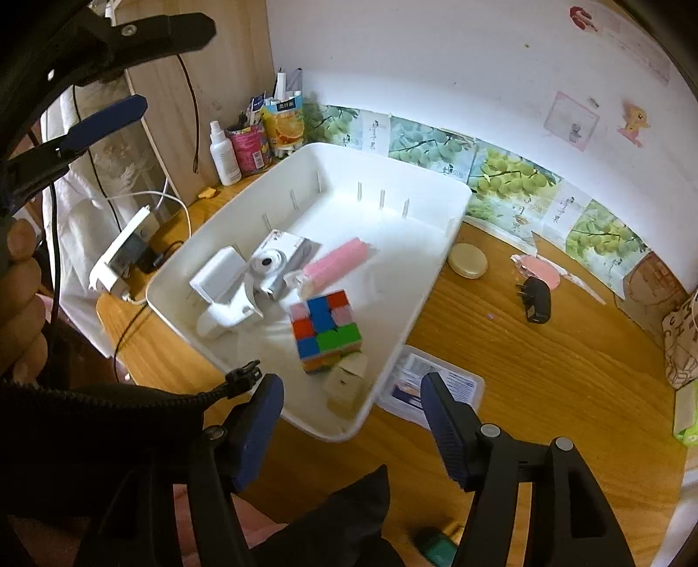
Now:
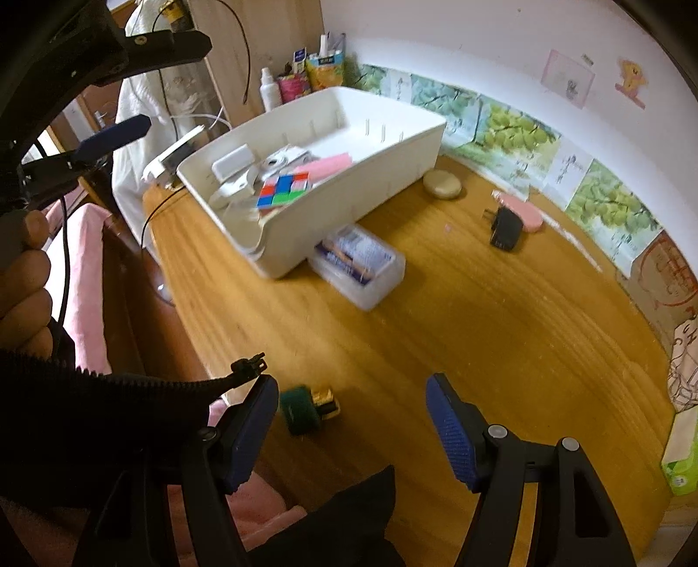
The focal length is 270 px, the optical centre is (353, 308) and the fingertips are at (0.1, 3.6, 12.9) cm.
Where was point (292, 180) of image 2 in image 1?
[328, 307]
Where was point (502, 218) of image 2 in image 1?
[535, 291]
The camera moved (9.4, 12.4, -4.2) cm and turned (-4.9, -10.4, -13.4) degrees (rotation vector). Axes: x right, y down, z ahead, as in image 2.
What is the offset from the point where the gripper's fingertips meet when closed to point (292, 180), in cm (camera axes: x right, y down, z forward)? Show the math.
In image 1: (328, 307)
Lens distortion: too large to triangulate
Depth by eye ≈ 27.4 cm
Right of the camera ≈ -6.9 cm
Down from the camera ≈ -14.4 cm
Offset = (right, down, depth) - fingertips = (-6.9, -14.4, 27.4) - (0.1, 3.6, 12.9) = (-7.0, -18.0, 14.5) cm
Would the fingertips close on that exact spot? no
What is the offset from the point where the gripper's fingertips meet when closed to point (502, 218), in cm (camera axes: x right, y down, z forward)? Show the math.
In image 1: (535, 291)
Lens distortion: too large to triangulate
Depth by eye ≈ 27.2 cm
Right of the camera ≈ 17.8 cm
Down from the camera ≈ -10.7 cm
Offset = (right, down, depth) - fingertips = (17.8, -10.7, 27.2) - (0.1, 3.6, 12.9) = (17.7, -14.3, 14.3) cm
Would the fingertips close on that exact spot? no
